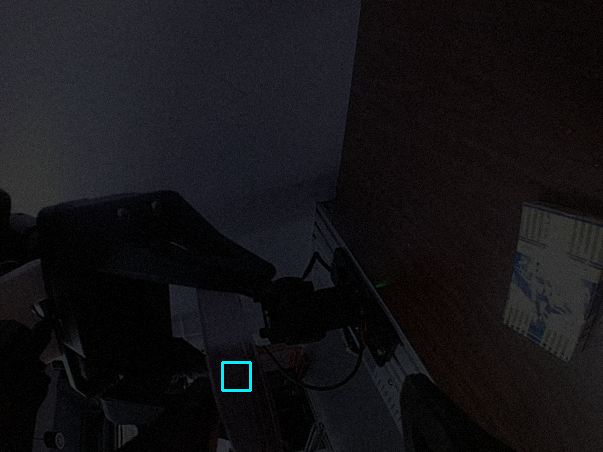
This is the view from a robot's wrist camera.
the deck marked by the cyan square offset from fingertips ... 2 cm to the left / 2 cm up / 1 cm back
